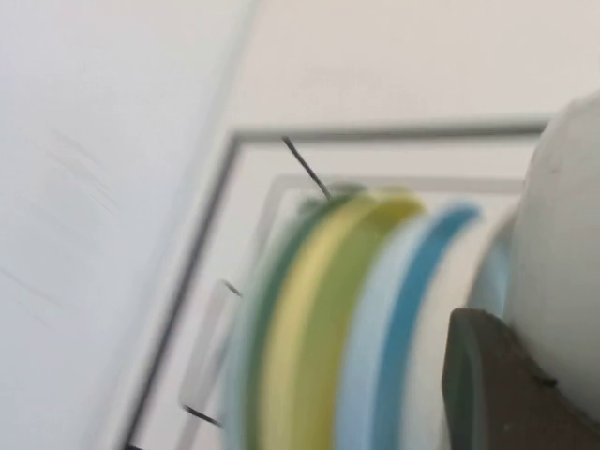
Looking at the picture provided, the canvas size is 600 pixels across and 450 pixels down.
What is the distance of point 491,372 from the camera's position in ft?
0.288

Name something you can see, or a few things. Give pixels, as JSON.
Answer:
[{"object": "grey plate", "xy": [562, 235]}]

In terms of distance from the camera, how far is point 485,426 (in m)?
0.074

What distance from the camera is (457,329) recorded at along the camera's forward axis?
0.350 ft

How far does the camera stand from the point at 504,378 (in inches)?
3.40

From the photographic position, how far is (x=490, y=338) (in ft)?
0.326

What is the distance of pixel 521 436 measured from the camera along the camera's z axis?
71mm

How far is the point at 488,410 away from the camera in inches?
3.06

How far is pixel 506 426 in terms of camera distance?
0.074 metres
